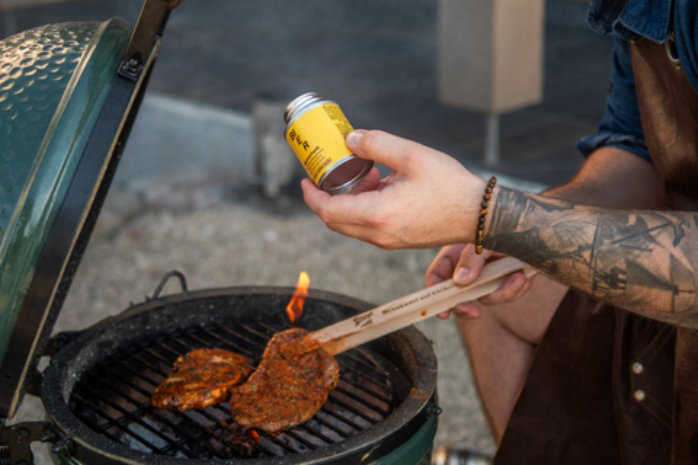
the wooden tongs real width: 1.1 inches
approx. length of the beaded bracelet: 2.7 inches
